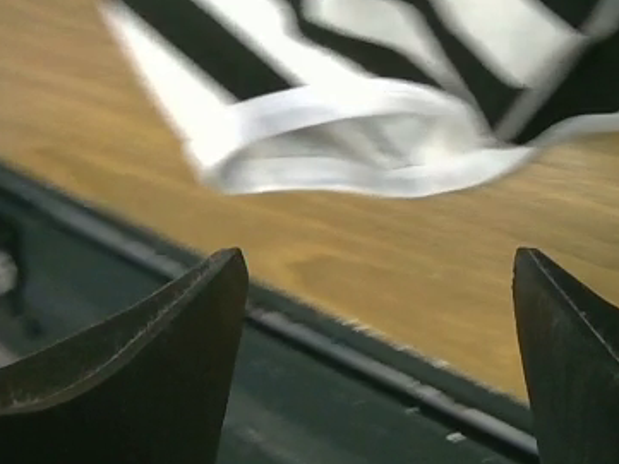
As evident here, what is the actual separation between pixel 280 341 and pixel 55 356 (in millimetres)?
234

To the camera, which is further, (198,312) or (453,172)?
(453,172)

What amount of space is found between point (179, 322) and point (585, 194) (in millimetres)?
143

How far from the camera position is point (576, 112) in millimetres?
183

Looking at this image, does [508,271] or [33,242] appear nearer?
[508,271]

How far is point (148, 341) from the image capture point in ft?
0.328

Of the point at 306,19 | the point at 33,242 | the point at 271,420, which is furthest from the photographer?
the point at 33,242

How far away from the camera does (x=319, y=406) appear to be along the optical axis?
0.323 meters

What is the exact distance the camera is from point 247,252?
0.319 m

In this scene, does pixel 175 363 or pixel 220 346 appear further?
pixel 220 346

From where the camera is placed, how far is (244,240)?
1.039 ft

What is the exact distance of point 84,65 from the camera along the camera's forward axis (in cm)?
34.9

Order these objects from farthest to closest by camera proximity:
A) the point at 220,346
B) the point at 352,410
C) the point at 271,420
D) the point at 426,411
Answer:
the point at 271,420 > the point at 352,410 > the point at 426,411 > the point at 220,346

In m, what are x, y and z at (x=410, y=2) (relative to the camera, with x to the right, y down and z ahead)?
(0.025, -0.057, 0.162)

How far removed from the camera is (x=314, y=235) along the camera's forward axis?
28.6cm

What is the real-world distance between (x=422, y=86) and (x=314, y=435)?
0.645 ft

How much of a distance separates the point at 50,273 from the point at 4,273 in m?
0.050

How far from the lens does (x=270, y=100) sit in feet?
0.704

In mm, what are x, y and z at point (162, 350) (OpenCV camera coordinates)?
(-21, 17, 105)

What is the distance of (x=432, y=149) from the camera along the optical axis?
228 millimetres

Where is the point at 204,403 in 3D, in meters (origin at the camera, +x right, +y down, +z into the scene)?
(-0.018, 0.030, 0.125)

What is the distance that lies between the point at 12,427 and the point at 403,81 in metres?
0.157

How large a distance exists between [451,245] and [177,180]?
0.488ft
